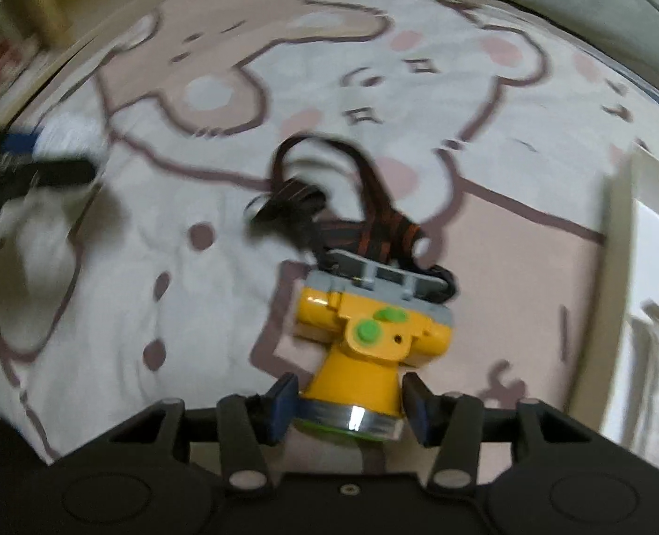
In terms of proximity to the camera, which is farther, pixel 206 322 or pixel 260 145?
pixel 260 145

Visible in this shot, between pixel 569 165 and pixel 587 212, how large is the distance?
0.157 feet

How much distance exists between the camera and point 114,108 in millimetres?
300

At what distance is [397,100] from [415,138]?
5.4 cm

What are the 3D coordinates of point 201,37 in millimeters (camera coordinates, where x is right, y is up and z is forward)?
(-165, 293, 348)

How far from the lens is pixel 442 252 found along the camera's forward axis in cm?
20.7

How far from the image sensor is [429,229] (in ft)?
0.705

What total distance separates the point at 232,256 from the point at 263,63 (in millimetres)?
237

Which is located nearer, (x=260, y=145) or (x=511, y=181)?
(x=511, y=181)

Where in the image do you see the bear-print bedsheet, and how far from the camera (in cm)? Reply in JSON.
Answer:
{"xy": [125, 268], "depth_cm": 21.7}

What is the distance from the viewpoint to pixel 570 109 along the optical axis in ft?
0.825

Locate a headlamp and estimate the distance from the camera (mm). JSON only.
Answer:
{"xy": [373, 338], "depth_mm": 128}

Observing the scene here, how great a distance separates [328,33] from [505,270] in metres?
0.324

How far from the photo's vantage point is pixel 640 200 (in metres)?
0.208

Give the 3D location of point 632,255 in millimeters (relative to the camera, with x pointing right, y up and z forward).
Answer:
(174, 11, 145)

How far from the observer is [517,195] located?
223 millimetres

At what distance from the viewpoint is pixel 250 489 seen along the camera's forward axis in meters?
0.051

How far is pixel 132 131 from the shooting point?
28.1cm

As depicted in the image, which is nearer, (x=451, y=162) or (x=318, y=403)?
(x=318, y=403)

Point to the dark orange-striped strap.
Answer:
[345,212]
